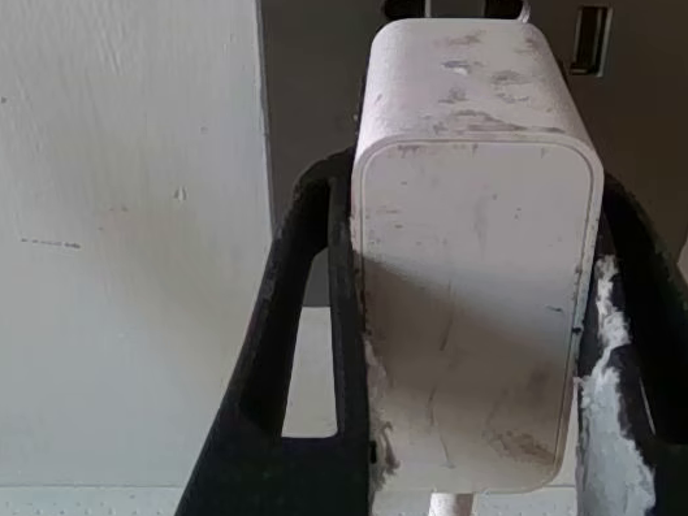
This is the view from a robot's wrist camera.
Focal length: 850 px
farther one between point x=524, y=107 and point x=285, y=493: Point x=524, y=107.
point x=115, y=463 distance from viewpoint: 22.0cm.
point x=139, y=200 depth estimate: 17.7cm.
farther target (point x=682, y=137, point x=652, y=273): Point x=682, y=137.
point x=112, y=514 observed depth: 22.0cm.
estimated 3D distance, point x=115, y=463 to point x=139, y=200: 7.8cm.
Distance (point x=285, y=493, point x=652, y=273): 4.8cm.
